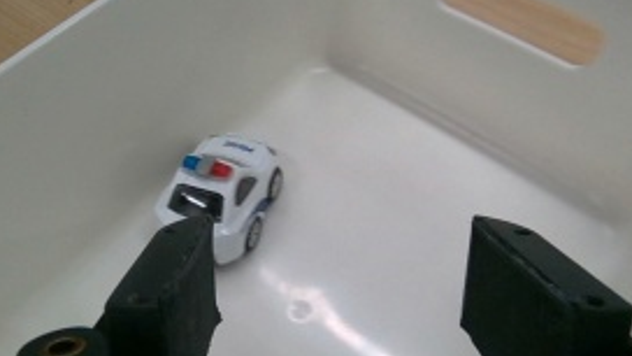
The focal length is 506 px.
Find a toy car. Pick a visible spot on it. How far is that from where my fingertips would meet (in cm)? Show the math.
Where the fingertips would meet: at (336, 264), depth: about 11.2 cm
Toy car: at (224, 196), depth: about 20.4 cm
Forward = object depth - fingertip depth = 20.4 - 11.2 = 9.2 cm
Right of the fingertips: about -3.8 cm
Down from the fingertips: about -2.0 cm
Total distance = sqrt(forward^2 + right^2 + down^2) = sqrt(9.2^2 + (-3.8)^2 + (-2.0)^2) = 10.2 cm
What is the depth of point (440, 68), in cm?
24.3
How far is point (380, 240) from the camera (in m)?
0.227
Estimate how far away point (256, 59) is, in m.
0.236
